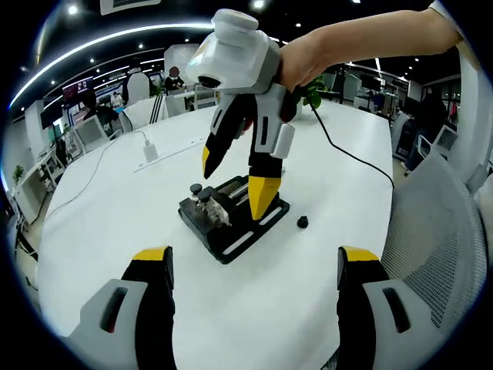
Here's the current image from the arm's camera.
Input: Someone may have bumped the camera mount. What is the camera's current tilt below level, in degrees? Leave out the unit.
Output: 37
